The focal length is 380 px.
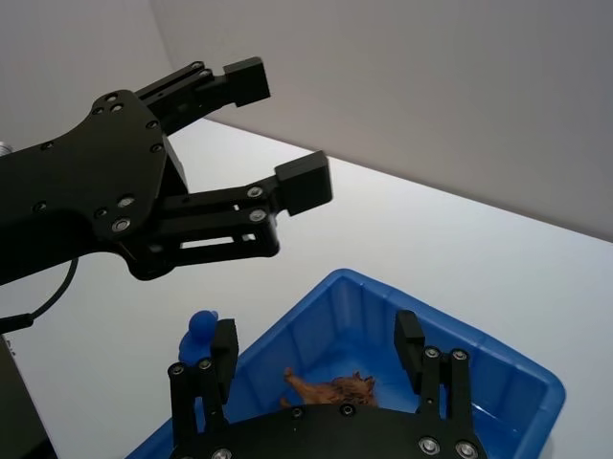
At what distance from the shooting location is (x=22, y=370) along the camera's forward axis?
1.391 feet

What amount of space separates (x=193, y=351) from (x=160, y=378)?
0.061 meters

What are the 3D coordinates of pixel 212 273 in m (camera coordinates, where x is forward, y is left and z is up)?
(0.487, 0.119, -0.056)

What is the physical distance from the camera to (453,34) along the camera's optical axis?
41.2cm

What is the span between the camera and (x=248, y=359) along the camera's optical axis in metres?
0.278

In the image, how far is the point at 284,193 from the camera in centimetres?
13.1

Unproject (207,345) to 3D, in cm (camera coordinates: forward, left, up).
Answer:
(34.9, 9.0, -10.8)

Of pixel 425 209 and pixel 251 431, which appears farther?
pixel 425 209

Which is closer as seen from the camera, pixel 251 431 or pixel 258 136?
pixel 251 431

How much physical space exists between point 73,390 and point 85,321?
94 mm

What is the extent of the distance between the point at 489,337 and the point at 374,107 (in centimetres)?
38.1

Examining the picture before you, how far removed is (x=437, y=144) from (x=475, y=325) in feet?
0.831

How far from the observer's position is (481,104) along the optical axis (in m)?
0.432

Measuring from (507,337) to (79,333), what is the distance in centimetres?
46.3

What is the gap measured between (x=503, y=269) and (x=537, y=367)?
18.1cm

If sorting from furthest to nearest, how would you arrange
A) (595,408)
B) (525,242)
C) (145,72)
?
1. (145,72)
2. (525,242)
3. (595,408)

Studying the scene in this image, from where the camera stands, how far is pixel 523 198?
0.454m

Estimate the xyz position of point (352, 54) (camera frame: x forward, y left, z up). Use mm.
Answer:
(521, -67, 243)

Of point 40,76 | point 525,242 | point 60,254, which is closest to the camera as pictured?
point 60,254

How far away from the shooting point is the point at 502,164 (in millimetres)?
451

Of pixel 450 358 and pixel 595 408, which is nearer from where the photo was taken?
pixel 450 358

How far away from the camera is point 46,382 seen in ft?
1.314

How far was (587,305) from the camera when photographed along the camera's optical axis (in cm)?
34.6
